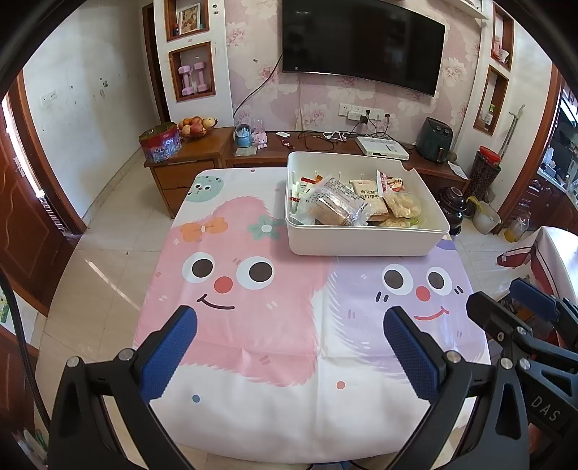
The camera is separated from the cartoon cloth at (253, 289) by 36.6cm.
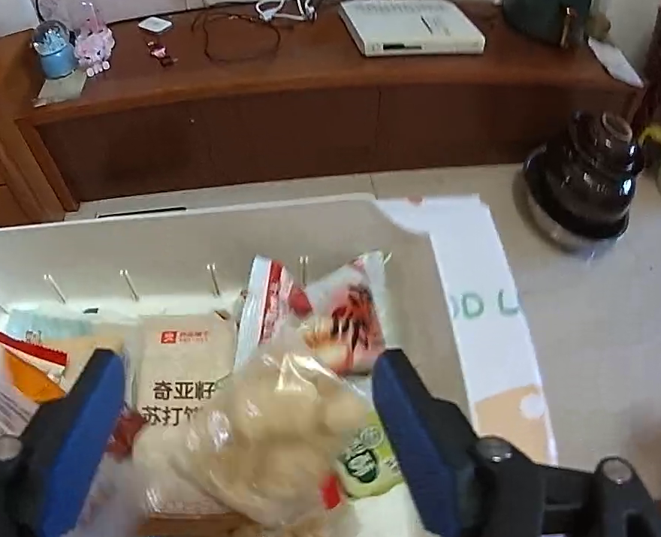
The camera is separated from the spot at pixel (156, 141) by 103.3cm.
